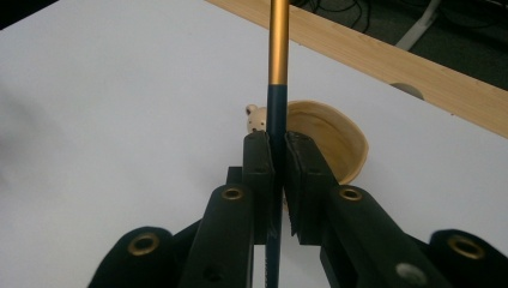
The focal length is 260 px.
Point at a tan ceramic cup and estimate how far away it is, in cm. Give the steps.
Pixel: (316, 120)
Edges: (296, 100), (361, 167)
Apparent span = √((361 − 296)² + (167 − 100)²) = 93 px
True span ≈ 7.1 cm
Distance from the camera = focal length × true span / apparent span = 260 × 7.1 / 93 = 19.8 cm
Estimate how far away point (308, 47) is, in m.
0.39
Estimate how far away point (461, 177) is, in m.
0.25
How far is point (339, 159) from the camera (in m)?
0.23
